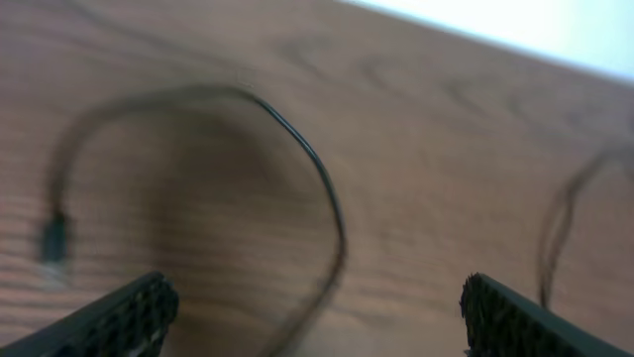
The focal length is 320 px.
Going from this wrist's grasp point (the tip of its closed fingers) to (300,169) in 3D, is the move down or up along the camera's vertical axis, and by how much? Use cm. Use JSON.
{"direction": "up", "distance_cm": 4.2}

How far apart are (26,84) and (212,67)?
0.14 meters

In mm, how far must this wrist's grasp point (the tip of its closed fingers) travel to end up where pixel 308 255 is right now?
163

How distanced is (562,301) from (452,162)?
175mm

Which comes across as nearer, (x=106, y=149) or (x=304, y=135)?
(x=106, y=149)

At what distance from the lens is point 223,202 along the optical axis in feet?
0.82

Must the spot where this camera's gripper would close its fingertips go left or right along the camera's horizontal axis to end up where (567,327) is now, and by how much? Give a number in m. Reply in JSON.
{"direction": "right", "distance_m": 0.051}

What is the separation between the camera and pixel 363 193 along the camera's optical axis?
293mm

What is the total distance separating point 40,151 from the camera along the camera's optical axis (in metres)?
0.22

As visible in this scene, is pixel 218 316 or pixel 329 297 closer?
pixel 218 316

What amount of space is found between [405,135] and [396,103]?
39mm

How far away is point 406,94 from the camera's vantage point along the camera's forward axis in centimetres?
35.9

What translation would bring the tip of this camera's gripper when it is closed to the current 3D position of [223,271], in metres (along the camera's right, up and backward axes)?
(-0.069, -0.033, -0.136)

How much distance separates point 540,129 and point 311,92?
30.9cm

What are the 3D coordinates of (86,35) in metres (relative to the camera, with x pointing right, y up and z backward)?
(-0.195, 0.120, -0.266)

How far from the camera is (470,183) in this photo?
339 mm

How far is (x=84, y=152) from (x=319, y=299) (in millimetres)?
205

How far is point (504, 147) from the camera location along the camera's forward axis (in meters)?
0.38

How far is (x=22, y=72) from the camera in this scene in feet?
0.78

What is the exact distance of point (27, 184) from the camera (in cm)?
21.3

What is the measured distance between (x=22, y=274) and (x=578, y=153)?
57.6cm

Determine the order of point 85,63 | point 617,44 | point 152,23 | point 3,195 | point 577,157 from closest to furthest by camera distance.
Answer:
point 3,195, point 85,63, point 152,23, point 577,157, point 617,44

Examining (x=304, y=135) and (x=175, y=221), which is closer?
(x=175, y=221)

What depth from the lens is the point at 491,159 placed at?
14.31 inches

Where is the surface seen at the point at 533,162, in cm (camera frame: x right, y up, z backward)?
(25.7, 2.0, -38.4)

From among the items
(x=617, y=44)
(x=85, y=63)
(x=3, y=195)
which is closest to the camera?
(x=3, y=195)

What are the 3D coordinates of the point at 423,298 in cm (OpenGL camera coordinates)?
(8.8, -10.2, -27.3)
